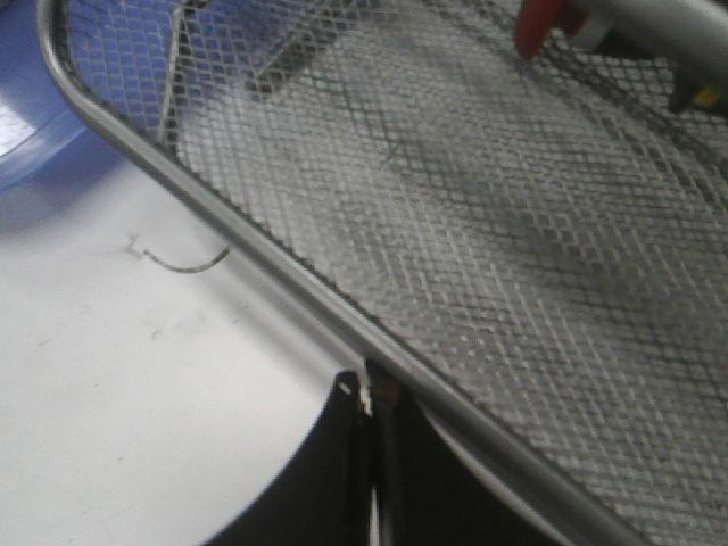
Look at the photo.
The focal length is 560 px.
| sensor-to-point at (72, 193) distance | 222 mm. |
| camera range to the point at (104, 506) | 184 mm. |
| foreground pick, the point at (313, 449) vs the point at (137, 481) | The point at (313, 449). |
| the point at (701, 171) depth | 232 mm. |
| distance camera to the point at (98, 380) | 198 mm. |
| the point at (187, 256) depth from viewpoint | 216 mm. |
